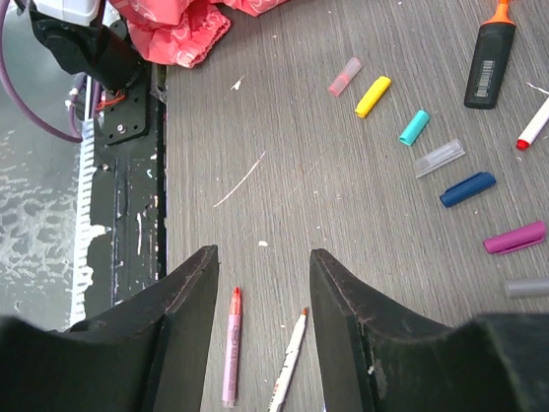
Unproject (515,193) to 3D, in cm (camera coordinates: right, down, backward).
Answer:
(18.9, -1.0, -30.3)

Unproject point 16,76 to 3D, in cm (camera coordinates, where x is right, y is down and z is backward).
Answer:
(-43.1, -21.6, -63.5)

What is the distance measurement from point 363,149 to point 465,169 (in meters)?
0.09

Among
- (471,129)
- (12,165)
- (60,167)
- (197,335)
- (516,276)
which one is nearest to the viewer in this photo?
(197,335)

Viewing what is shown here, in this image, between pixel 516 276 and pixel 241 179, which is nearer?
pixel 516 276

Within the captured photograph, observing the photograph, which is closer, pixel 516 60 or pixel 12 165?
pixel 516 60

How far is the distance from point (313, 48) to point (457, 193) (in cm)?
21.6

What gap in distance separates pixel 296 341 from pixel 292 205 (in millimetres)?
125

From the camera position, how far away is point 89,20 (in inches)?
14.81

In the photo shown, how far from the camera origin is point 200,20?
1.553ft

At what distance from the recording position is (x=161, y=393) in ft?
0.23

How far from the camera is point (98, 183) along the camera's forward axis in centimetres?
48.7

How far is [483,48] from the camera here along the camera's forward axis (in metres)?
0.33

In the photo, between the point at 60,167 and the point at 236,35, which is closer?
the point at 236,35

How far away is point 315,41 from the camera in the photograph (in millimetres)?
416

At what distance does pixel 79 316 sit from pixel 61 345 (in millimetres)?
462

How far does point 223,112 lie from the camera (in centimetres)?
44.1

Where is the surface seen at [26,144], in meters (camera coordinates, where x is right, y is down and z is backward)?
(-0.373, -0.093, -0.571)

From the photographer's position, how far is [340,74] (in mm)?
383

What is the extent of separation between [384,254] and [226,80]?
270 mm

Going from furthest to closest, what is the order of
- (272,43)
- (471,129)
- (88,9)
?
(272,43) > (88,9) > (471,129)

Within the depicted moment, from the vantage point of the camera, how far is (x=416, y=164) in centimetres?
33.4

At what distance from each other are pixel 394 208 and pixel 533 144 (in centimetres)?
11.7
